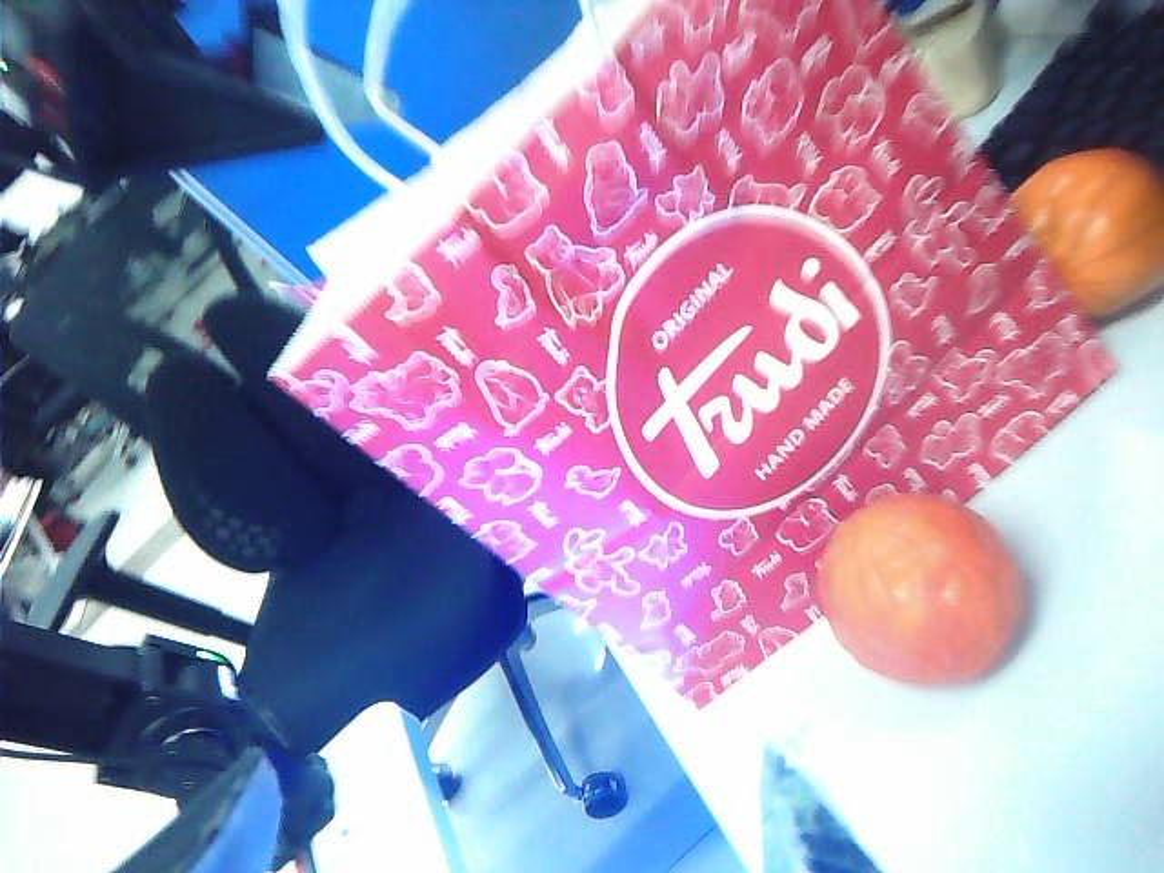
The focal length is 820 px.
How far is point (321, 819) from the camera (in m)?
0.494
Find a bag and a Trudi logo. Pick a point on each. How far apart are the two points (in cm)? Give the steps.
Bag: pixel (652, 331), depth ≈ 30.9 cm
Trudi logo: pixel (733, 413), depth ≈ 33.5 cm
Offset across the image ≈ 4.6 cm
Depth offset = 33.5 - 30.9 = 2.6 cm
Distance = √(offset across the image² + depth offset²) = √(4.6² + 2.6²) = 5.3 cm
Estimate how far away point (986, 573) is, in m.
0.311
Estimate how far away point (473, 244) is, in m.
0.278
